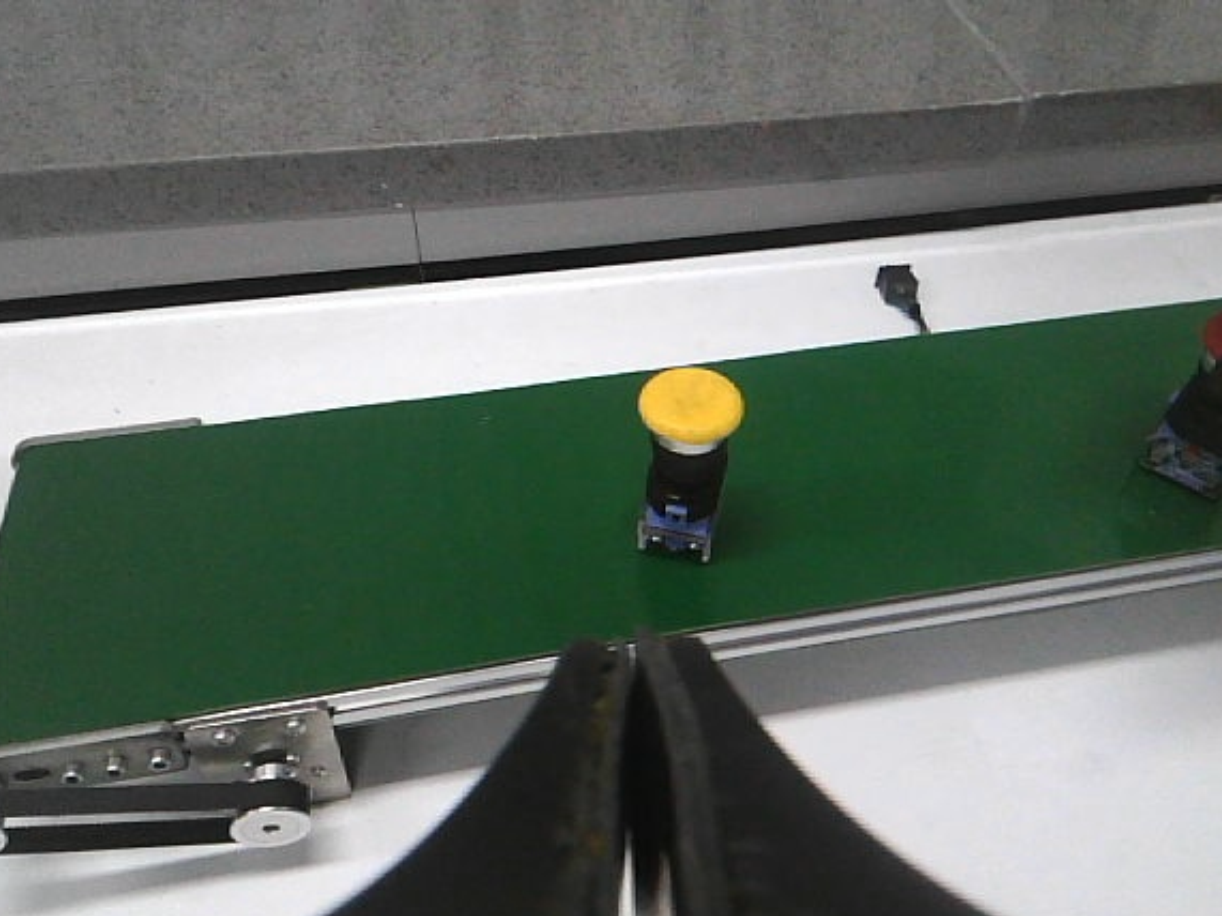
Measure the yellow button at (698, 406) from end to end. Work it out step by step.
Physical span: about 3.6 cm
Opposite edges: (638, 406), (743, 406)
Apparent span = 743 - 638 = 105 px
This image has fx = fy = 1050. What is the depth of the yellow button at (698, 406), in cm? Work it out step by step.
Depth = focal length * physical span / apparent span = 1050 * 3.6 / 105 = 36.0 cm
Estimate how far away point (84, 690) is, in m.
0.374
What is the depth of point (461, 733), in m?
0.442
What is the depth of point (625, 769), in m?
0.096
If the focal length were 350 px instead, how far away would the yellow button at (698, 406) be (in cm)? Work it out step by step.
Depth = focal length * physical span / apparent span = 350 * 3.6 / 105 = 12.0 cm
